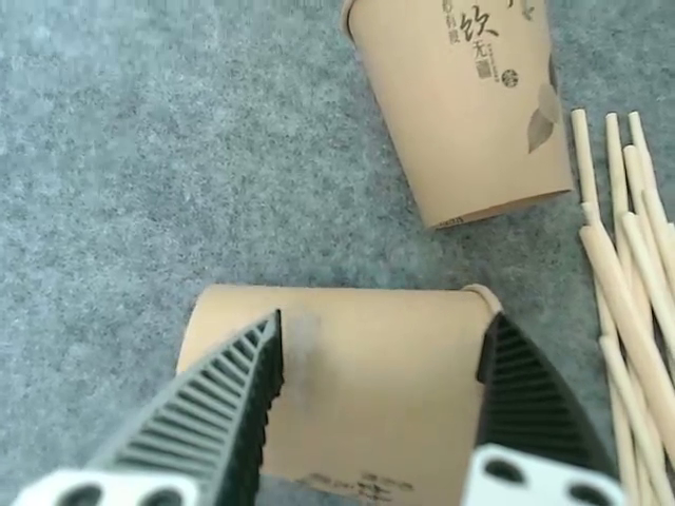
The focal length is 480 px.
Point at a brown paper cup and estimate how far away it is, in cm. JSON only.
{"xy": [460, 71], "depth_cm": 14.3}
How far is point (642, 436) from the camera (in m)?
0.177
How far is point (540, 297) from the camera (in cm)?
20.1
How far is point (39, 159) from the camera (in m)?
0.186
